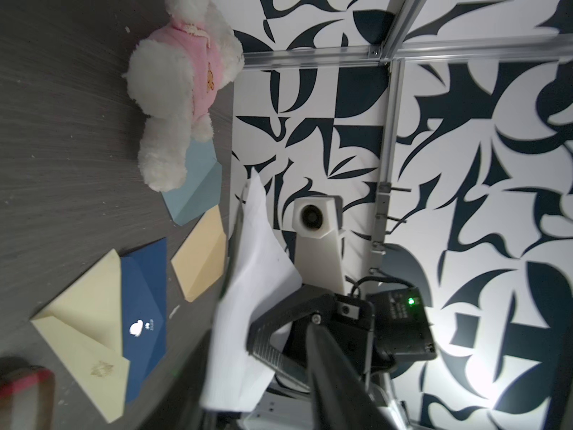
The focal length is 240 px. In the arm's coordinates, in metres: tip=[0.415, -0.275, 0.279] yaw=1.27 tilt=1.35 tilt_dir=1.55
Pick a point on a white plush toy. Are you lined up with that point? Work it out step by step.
White plush toy: pixel (187, 60)
Going straight down, the gripper lands: left of the picture
Offset right in the picture ≈ 0.162 m
Offset up in the picture ≈ 0.159 m
Picture right, in the arm's axes = (cos(yaw), sin(yaw)) = (cos(1.27), sin(1.27)) = (0.296, 0.955)
Picture up, in the arm's axes = (-sin(yaw), cos(yaw)) = (-0.955, 0.296)
Move = offset right · picture right + offset up · picture up = 0.162 · (0.296, 0.955) + 0.159 · (-0.955, 0.296) = (-0.104, 0.202) m
Target = tip + move = (0.415, -0.275) + (-0.104, 0.202) = (0.311, -0.073) m
Distance to move = √((-0.104)² + 0.202²) = 0.227 m
Lined up (within 0.02 m)? 0.227 ≥ 0.02, so no
